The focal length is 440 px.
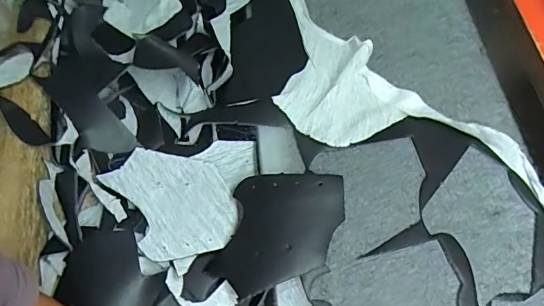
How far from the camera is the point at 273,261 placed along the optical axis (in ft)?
1.200

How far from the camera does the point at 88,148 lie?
0.394 metres

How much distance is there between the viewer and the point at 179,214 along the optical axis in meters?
0.391

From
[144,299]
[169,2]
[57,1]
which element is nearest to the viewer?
[144,299]

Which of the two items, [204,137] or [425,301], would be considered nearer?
[425,301]

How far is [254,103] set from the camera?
42.5 cm

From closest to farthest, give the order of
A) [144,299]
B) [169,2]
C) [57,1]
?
[144,299] < [57,1] < [169,2]

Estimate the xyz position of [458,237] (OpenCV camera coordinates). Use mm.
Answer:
(166, 75, 389)

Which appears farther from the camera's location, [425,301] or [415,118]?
[415,118]

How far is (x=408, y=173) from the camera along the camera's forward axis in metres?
0.415

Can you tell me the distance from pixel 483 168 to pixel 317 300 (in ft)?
0.678

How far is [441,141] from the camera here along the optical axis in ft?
1.404

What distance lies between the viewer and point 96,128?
0.394m

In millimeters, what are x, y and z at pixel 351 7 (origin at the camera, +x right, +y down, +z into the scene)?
(90, -165, 497)

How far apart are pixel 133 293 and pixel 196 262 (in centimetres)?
5.8

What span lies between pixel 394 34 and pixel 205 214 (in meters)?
0.282

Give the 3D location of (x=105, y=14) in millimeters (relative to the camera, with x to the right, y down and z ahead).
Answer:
(-156, -130, 410)

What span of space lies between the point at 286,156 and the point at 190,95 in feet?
0.401

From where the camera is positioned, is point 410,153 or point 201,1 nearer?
point 410,153

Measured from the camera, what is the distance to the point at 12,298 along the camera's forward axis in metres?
0.260

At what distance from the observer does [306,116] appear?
42.7 centimetres

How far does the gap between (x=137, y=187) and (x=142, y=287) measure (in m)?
0.087

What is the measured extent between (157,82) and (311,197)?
0.625ft
